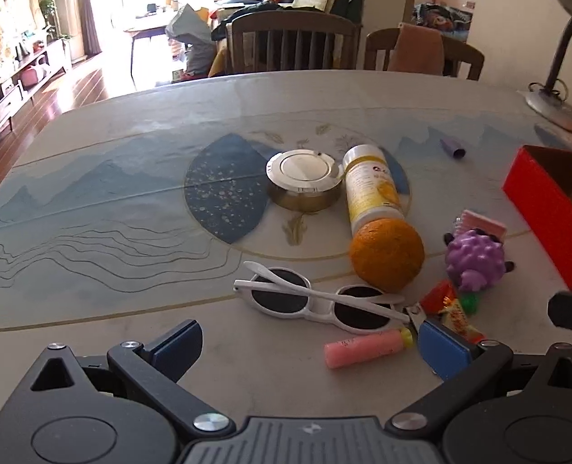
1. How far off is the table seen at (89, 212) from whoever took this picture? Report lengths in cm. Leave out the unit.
31.3
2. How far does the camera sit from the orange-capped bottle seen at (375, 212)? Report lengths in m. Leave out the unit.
0.252
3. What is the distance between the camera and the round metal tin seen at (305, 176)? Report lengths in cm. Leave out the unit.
31.2
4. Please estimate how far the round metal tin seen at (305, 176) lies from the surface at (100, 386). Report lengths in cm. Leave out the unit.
26.2
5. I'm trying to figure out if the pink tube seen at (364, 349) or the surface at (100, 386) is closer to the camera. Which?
surface at (100, 386)
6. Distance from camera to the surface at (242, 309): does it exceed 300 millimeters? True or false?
False
